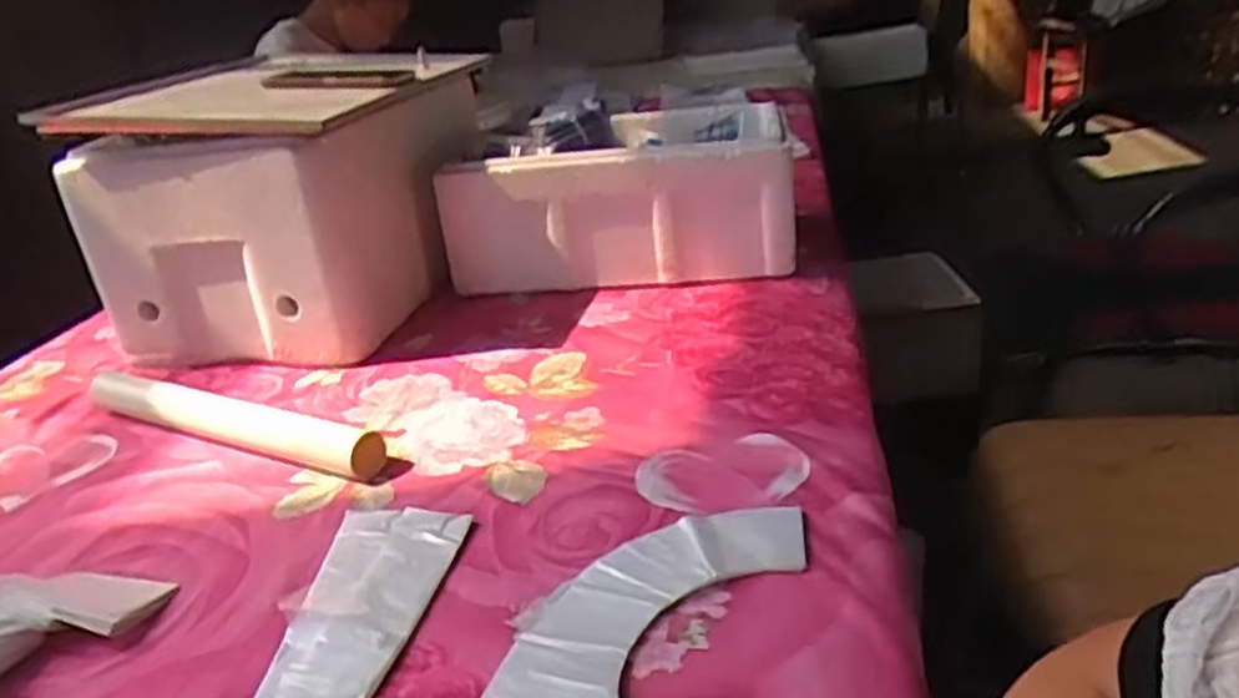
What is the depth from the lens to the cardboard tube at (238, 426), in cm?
82.5
